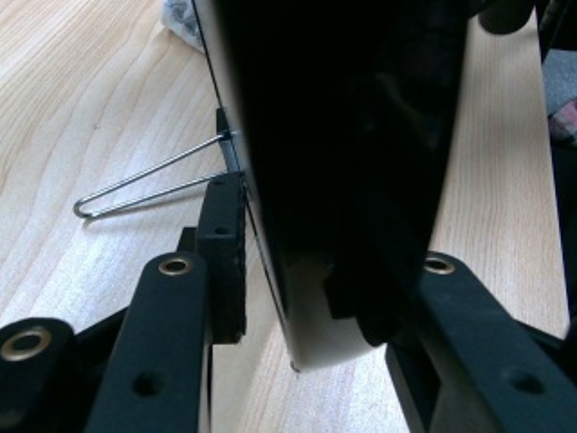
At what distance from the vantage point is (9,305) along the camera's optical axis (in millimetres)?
142

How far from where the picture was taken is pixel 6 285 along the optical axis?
146 mm

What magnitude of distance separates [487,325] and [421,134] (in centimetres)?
3.4

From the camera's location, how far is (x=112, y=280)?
6.04 inches

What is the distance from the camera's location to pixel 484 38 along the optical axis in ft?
0.909

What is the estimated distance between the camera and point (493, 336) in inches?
2.48

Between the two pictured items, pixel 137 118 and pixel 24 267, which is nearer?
pixel 24 267

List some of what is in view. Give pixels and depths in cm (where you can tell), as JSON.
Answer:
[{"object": "thin wire stand", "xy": [145, 184]}, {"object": "plaque", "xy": [352, 136], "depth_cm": 5.3}]

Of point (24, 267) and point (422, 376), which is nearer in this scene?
point (422, 376)

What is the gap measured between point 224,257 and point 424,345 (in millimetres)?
41

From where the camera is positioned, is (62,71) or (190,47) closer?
(62,71)

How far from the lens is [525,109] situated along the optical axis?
242 millimetres

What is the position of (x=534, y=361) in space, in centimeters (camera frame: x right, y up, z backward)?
(3.5, -2.1, -5.9)

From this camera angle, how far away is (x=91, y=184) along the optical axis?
0.176 meters

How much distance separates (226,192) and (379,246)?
4.8cm

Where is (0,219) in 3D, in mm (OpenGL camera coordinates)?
(-126, -1, -161)

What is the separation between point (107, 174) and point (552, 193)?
222 millimetres

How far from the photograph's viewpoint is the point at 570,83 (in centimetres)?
120.1
